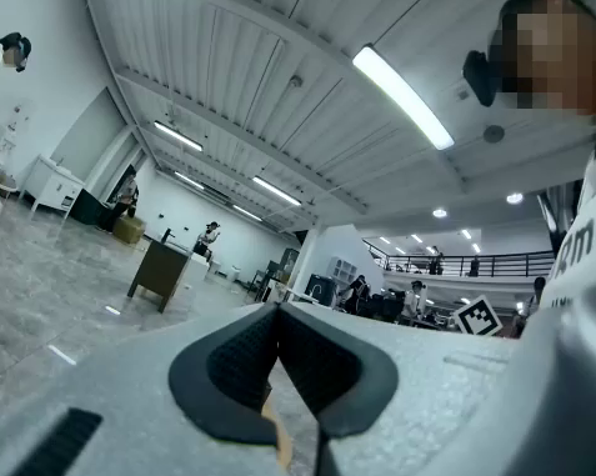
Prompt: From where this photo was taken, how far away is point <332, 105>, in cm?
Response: Somewhere near 185.4 cm.

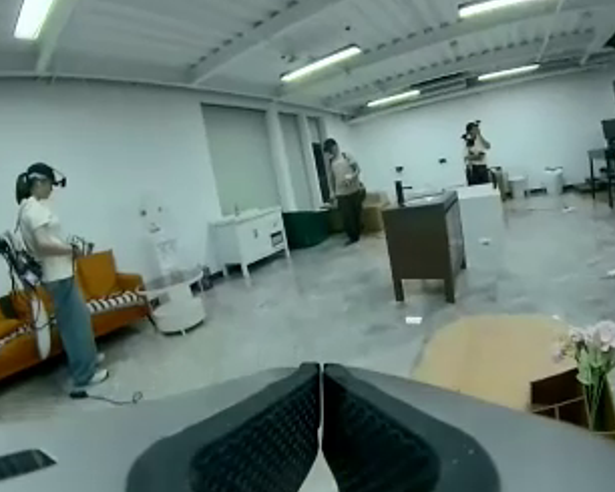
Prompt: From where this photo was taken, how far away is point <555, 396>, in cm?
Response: Somewhere near 54.5 cm.

